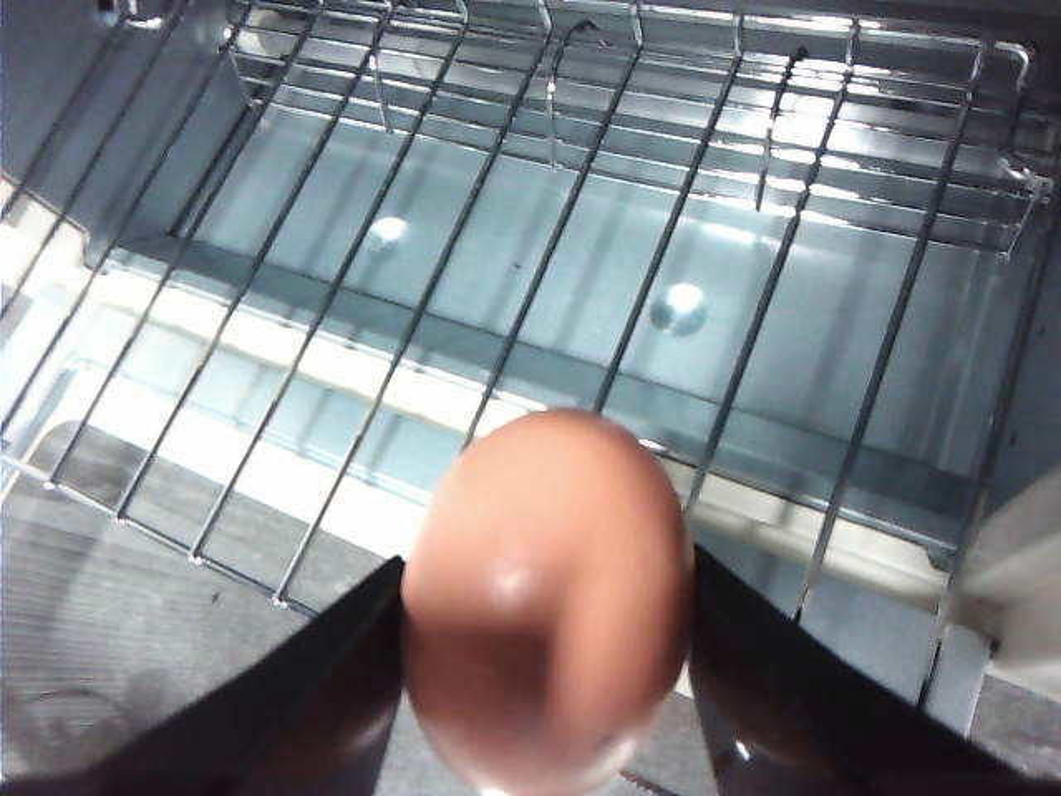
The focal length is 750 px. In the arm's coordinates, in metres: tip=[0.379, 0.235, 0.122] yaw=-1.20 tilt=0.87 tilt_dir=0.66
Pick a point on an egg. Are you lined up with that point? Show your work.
Egg: pixel (547, 597)
Where the gripper would land if lowered straight down: (549, 575)
Gap right in the image ≈ 0.010 m
Gap up in the image ≈ -0.009 m
Image right, in the arm's axes = (cos(yaw), sin(yaw)) = (cos(-1.20), sin(-1.20)) = (0.362, -0.932)
Image up, in the arm's axes = (-sin(yaw), cos(yaw)) = (0.932, 0.362)
Move = gap right × image right + gap up × image up = 0.010 × (0.362, -0.932) + (-0.009) × (0.932, 0.362) = (-0.005, -0.013) m
Target = tip + move = (0.379, 0.235) + (-0.005, -0.013) = (0.374, 0.222) m
Distance to move = √((-0.005)² + (-0.013)²) = 0.014 m
Lined up (within 0.02 m)? 0.014 < 0.02, so yes
